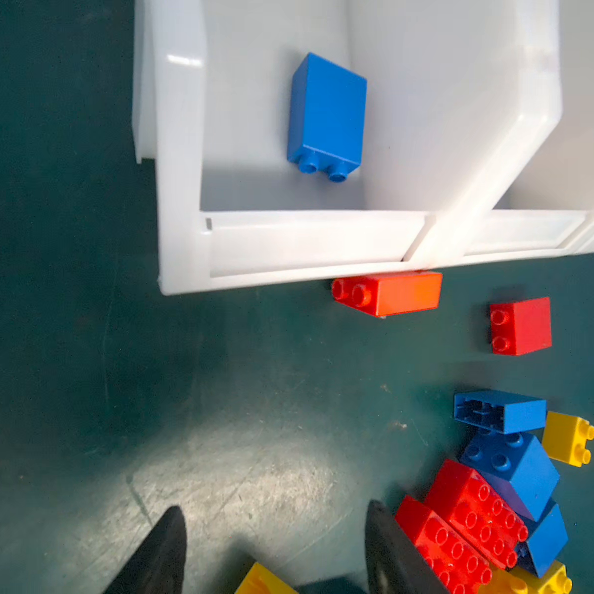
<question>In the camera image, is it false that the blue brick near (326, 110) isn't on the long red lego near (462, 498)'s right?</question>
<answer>no</answer>
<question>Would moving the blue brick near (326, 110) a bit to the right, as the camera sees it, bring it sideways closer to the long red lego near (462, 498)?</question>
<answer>yes</answer>
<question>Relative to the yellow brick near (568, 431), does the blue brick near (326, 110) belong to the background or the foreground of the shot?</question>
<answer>the foreground</answer>
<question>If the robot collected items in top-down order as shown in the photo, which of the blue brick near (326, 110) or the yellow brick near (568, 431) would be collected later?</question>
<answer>the yellow brick</answer>
